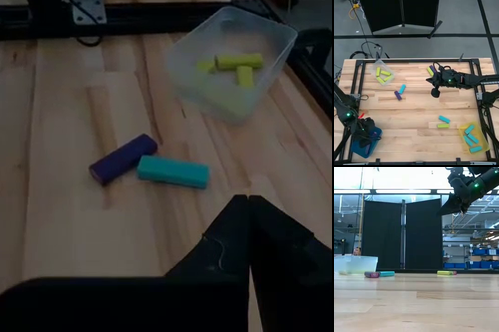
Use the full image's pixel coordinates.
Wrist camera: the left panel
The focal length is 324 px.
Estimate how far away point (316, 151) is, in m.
0.41
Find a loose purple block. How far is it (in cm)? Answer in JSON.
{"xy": [122, 159], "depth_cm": 34.7}
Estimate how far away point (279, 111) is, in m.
0.46
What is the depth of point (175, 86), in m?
0.45
